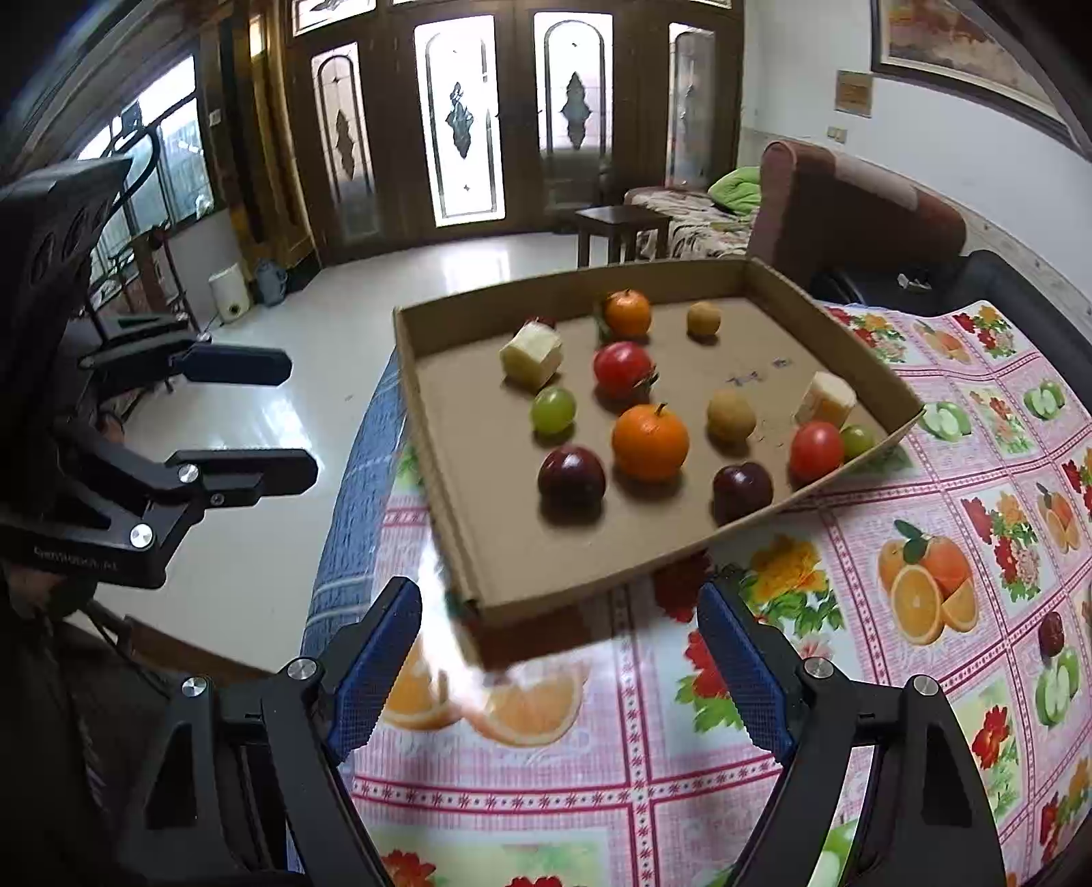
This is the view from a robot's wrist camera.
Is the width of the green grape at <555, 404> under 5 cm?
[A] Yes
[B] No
A

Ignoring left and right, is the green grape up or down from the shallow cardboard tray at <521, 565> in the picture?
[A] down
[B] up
B

